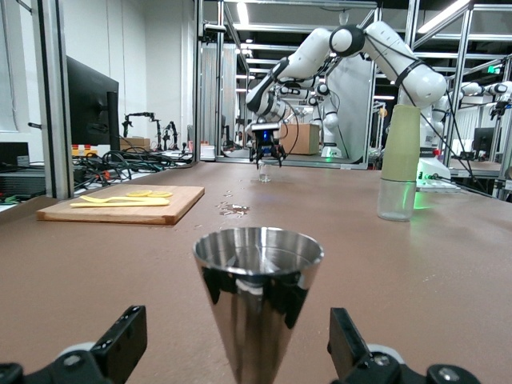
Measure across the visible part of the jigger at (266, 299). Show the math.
True span ≈ 3.5 cm
Endpoints: (214, 317), (310, 285)
Apparent span = √((310 - 214)² + (317 - 285)²) = 101 px
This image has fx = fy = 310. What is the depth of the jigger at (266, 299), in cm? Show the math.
Distance from the camera = focal length × true span / apparent span = 310 × 3.5 / 101 = 10.7 cm
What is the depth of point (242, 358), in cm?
11.1
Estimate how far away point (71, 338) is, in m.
0.232
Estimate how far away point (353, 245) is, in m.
0.475
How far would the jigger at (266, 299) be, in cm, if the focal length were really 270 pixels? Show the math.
Distance from the camera = focal length × true span / apparent span = 270 × 3.5 / 101 = 9.4 cm
